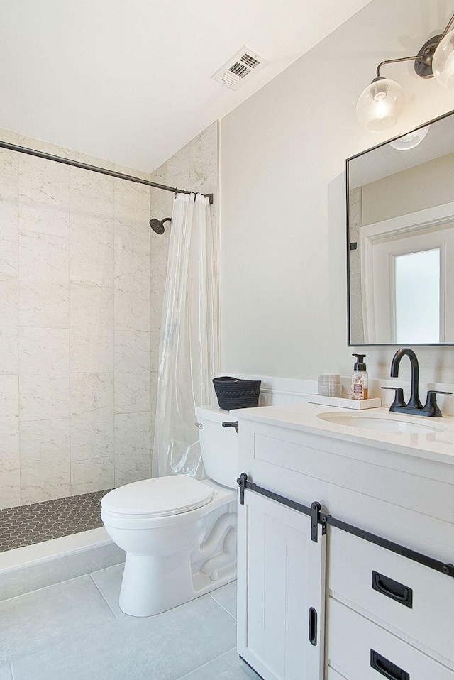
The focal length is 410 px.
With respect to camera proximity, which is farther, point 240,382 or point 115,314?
point 115,314

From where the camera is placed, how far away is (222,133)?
2395 millimetres

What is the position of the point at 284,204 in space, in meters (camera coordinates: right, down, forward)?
(0.27, -0.64, 1.96)

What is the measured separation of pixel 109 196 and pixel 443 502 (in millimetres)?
2799

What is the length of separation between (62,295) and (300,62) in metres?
1.91

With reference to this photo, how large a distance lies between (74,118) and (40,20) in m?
0.72

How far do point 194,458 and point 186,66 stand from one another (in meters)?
1.97

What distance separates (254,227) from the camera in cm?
215

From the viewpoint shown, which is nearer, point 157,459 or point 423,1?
point 423,1

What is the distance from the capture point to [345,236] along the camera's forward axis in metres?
1.67

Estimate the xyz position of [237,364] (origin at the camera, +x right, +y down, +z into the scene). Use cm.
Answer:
(6, 13, 226)

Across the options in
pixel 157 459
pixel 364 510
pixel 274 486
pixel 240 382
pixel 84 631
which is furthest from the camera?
pixel 157 459

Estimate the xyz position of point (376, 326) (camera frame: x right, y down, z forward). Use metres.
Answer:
(0.55, -0.05, 1.52)

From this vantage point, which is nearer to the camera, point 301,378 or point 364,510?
point 364,510

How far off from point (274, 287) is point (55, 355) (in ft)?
5.07

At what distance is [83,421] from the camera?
2785 mm

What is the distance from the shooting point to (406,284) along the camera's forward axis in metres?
1.43

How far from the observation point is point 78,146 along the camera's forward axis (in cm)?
272

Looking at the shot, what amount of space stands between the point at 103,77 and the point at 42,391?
1.82m

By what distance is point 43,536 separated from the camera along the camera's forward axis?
208 cm

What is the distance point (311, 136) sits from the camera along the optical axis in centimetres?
183

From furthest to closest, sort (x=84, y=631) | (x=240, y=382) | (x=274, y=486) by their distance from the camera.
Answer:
1. (x=240, y=382)
2. (x=84, y=631)
3. (x=274, y=486)

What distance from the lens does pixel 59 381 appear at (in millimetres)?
2703
